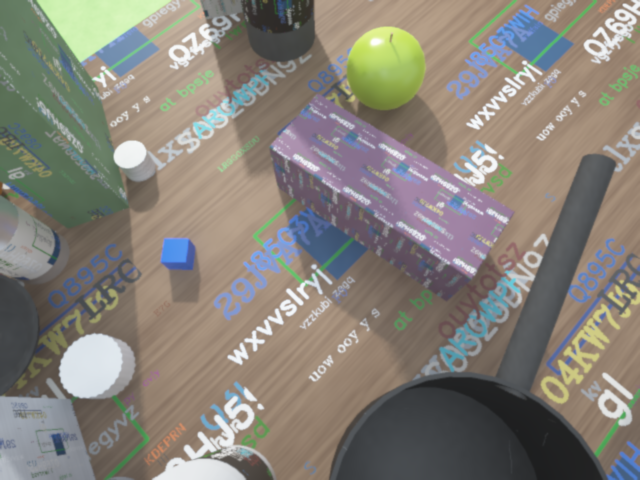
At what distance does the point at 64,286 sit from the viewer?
40.1 cm

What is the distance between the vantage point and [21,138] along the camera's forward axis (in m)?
0.304

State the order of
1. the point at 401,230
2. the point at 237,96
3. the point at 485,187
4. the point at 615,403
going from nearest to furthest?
1. the point at 401,230
2. the point at 615,403
3. the point at 485,187
4. the point at 237,96

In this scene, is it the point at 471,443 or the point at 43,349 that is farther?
the point at 43,349

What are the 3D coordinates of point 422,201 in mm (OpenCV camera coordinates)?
(81, -30, 347)

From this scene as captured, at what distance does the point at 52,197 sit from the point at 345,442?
0.306 m

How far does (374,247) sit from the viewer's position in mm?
398

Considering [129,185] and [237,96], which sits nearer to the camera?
[129,185]

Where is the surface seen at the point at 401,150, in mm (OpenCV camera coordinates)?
(67, -74, 364)

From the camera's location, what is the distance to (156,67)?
1.607 ft

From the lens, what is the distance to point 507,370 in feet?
0.927

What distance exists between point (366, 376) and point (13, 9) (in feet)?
1.261

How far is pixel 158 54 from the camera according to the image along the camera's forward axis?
49.6cm

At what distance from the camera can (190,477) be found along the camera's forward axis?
0.231 metres

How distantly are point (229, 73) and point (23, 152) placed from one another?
0.237 metres

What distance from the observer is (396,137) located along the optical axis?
1.491ft

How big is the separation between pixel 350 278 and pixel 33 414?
0.857 feet
